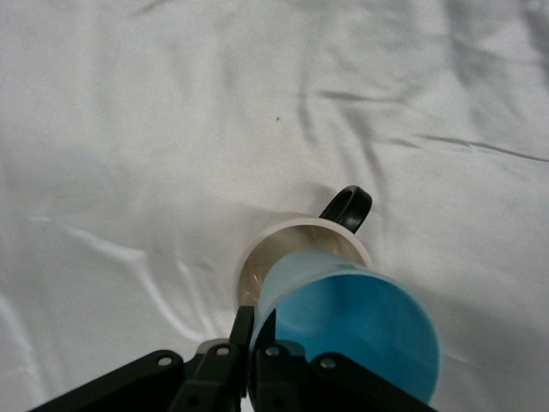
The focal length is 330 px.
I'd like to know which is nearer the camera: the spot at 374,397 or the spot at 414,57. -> The spot at 374,397, I think.
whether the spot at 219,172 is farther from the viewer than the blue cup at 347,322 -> yes
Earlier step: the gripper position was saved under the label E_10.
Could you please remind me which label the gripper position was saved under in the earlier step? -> The gripper position was saved under the label E_10.
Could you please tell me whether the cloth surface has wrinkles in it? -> Yes, it does.
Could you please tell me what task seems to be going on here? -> The gripper seems to be holding one cup by its rim and moving it to or from another one.
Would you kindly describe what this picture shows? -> A black gripper is at the rim of a light blue cup, which overlaps a pale mug with a black handle, above a wrinkled whitish cloth.
